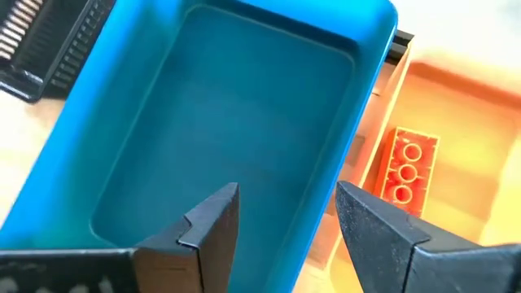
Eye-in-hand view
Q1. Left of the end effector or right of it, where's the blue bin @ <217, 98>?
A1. left

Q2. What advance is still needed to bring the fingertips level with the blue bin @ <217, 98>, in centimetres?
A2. 14.6 cm

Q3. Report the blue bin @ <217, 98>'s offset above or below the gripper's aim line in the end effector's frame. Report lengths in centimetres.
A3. 1.2 cm up

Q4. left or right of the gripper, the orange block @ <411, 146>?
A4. right

